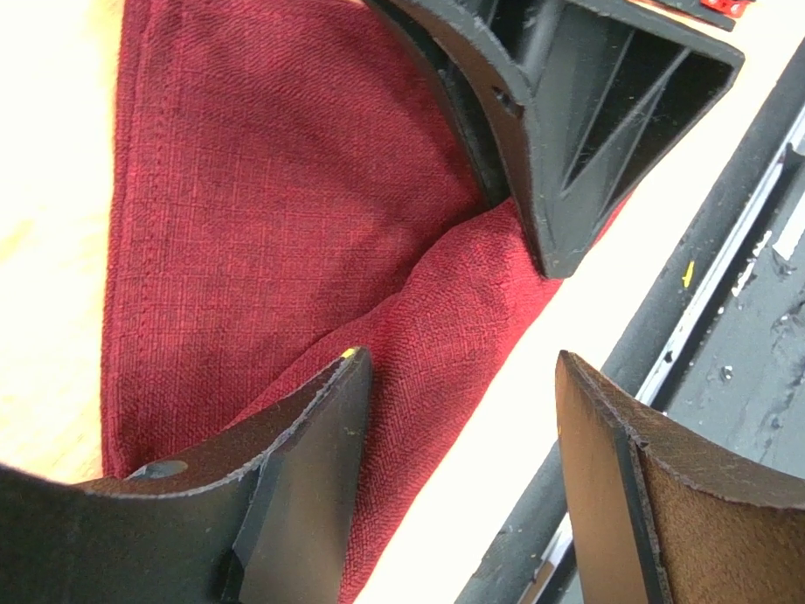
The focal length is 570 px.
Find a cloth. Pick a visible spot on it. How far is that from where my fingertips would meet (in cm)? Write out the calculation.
Where the fingertips would meet: pixel (463, 367), depth ≈ 14.9 cm
Cloth: pixel (308, 244), depth ≈ 17.3 cm
Ahead = object depth − fingertip depth = 17.3 − 14.9 = 2.4 cm
Right of the fingertips ≈ -4.7 cm
Down from the fingertips ≈ -3.4 cm
Distance = √(ahead² + right² + down²) = √(2.4² + (-4.7)² + (-3.4)²) = 6.3 cm
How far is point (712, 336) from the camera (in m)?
0.254
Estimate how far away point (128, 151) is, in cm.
15.2
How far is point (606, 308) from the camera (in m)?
0.227
